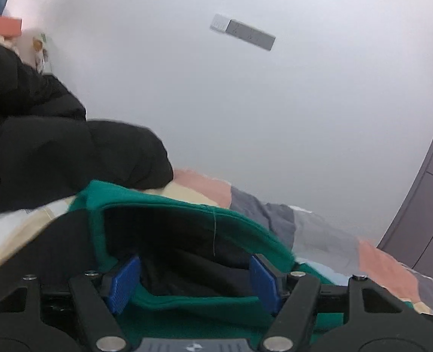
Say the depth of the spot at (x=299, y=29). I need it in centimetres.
The spot at (x=299, y=29) sits about 139.5 cm away.
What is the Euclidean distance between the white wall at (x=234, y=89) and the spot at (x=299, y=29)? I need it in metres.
Just about 0.526 m.
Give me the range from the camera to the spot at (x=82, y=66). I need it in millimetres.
Close to 1465 mm.
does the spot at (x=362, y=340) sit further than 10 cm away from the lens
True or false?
False.
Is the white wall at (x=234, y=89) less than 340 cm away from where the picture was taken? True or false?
True.
